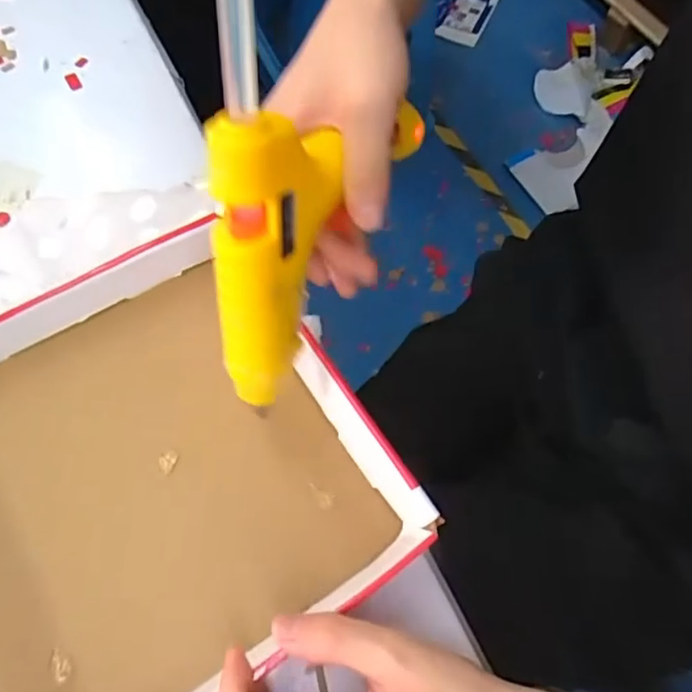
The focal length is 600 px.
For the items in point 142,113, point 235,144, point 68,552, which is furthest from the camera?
point 142,113

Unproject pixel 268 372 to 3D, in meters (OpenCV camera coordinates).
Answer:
(-0.040, 0.013, 0.307)

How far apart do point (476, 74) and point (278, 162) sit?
160.5cm

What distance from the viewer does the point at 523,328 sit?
562 mm

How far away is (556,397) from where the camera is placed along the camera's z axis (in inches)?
18.22

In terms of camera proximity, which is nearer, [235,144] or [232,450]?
[235,144]

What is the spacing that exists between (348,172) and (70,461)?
23.1cm

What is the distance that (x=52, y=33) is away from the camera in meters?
0.50

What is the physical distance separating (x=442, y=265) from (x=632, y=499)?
972 millimetres

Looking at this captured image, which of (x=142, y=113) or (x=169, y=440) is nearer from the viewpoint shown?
(x=169, y=440)

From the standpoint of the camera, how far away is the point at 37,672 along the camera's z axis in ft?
1.01

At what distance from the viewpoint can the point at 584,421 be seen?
0.45 metres

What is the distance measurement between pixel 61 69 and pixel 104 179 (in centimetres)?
13.5

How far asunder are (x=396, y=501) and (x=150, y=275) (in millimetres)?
212

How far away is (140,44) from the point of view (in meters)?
0.51

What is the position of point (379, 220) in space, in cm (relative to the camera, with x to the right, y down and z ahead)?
(1.6, -6.2, 28.7)

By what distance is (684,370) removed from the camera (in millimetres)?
374

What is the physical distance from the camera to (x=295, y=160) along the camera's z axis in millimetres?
246

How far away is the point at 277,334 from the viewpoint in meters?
0.29

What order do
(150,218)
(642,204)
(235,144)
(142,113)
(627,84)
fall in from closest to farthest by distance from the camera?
1. (235,144)
2. (642,204)
3. (150,218)
4. (142,113)
5. (627,84)

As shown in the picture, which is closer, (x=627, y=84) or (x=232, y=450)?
(x=232, y=450)

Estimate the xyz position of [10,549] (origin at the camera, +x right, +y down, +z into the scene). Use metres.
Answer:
(-0.184, 0.110, 0.328)

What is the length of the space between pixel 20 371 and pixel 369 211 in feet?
0.79
